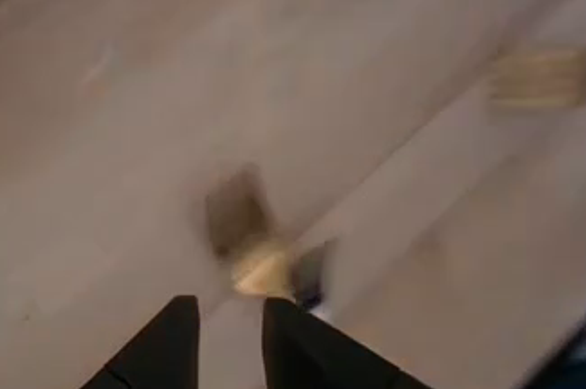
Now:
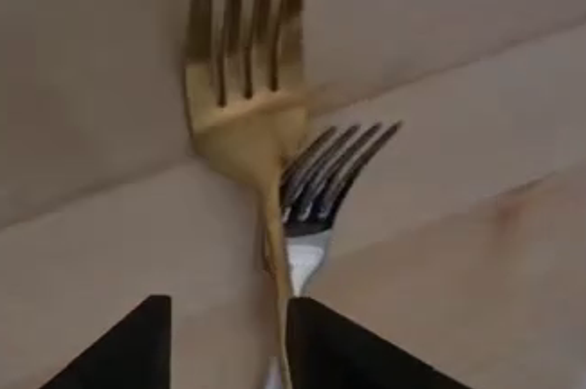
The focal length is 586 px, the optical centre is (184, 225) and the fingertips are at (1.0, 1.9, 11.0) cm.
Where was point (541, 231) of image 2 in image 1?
[459, 247]
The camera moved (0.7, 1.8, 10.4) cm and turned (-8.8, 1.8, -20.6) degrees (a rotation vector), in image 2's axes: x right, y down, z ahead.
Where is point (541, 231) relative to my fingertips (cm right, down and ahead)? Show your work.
Match in image 1: (459, 247)
Lens distortion: small
Without the rotation = (459, 247) rotated by (8.8, -1.8, 20.6) degrees = (427, 250)
Shift in x = 427 − 541 = -114 px
Pixels from centre = 427 − 184 = 243 px
Depth = (focal length × move right − pixels from centre × move ahead) / shift = (586 × 0.7 − 243 × 10.4) / (-114) = (410.2 − 2527.2) / (-114) = -2117 / (-114) = 18.6 cm
Right of the camera ≈ 11.5 cm
Down from the camera ≈ 0.2 cm
From the fingertips = (right, down, depth) − fingertips = (11.5, 0.2, 18.6) − (1.0, 1.9, 11.0) = (10.5, -1.7, 7.6) cm
Would closing now pinch that exact spot? no
